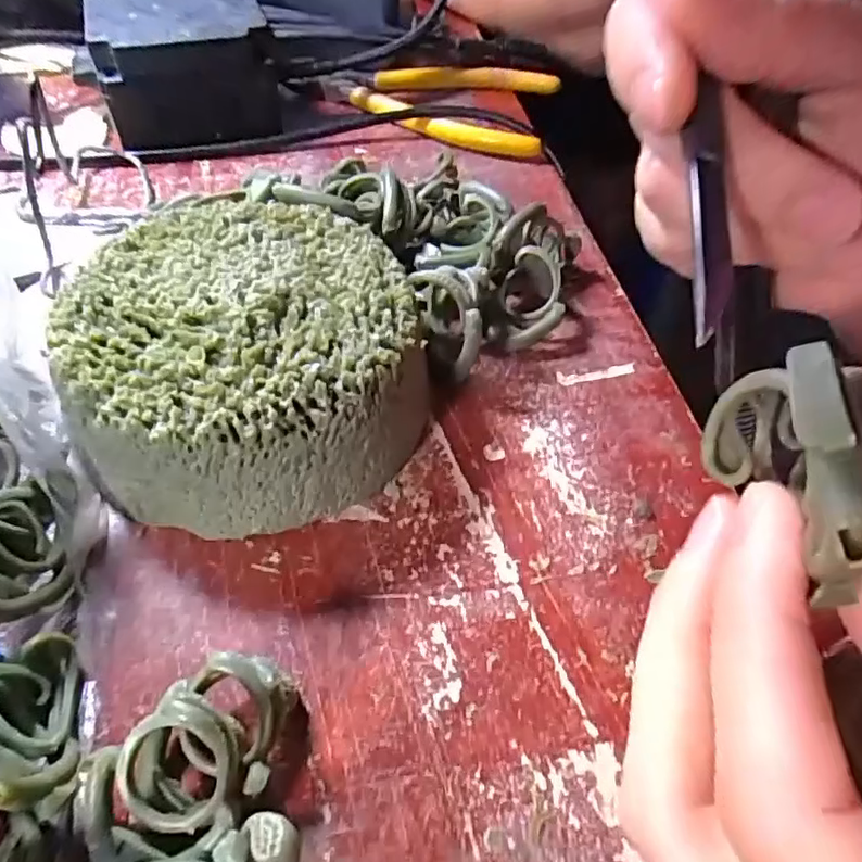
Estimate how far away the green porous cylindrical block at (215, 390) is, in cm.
19.3
